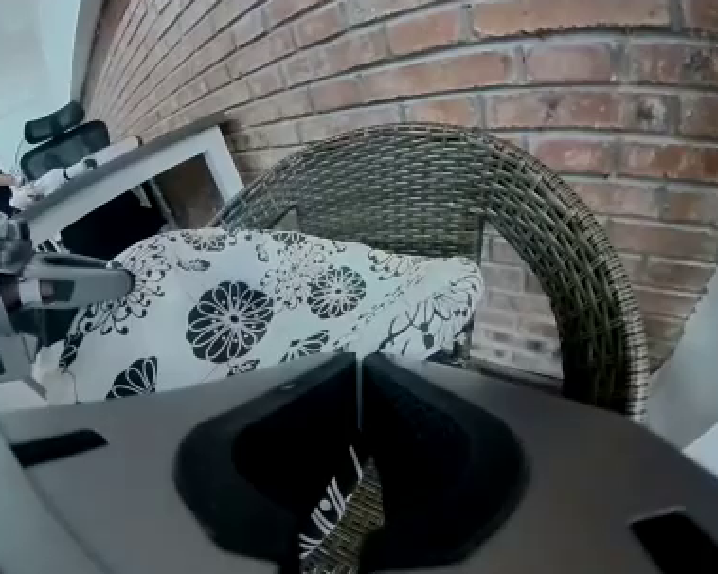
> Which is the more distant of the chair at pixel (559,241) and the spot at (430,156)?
spot at (430,156)
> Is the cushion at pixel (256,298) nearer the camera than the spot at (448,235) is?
yep
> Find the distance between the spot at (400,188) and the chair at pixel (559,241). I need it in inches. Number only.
8.0
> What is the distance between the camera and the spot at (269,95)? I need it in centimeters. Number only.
50.0
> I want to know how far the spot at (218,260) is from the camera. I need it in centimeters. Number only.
29.0
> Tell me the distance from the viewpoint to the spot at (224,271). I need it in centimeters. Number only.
28.5
